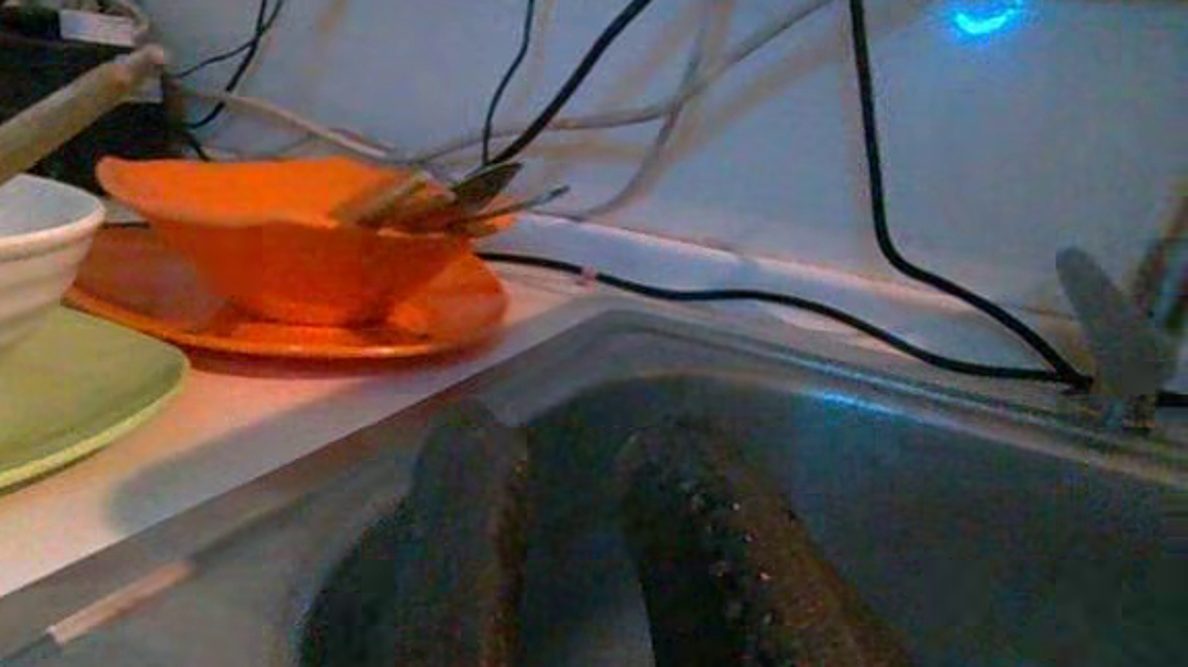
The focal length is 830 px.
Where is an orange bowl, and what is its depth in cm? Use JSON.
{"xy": [253, 224], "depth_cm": 32.5}
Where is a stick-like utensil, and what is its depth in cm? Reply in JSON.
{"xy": [15, 145], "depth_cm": 17.8}
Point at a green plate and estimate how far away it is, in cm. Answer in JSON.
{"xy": [83, 383], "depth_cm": 28.4}
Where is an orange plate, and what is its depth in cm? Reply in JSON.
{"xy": [459, 302], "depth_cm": 43.4}
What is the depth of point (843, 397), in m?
0.409
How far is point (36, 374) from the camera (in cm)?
28.8
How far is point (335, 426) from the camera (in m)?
0.304
